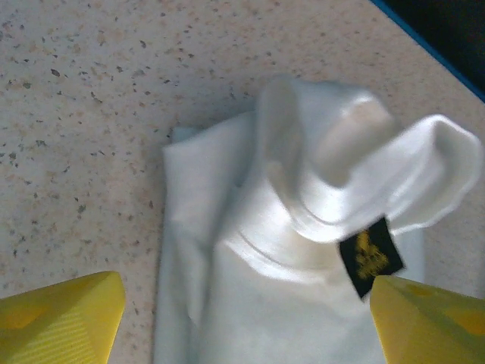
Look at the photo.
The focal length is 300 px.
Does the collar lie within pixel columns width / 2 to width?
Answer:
yes
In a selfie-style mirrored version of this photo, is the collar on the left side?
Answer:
yes
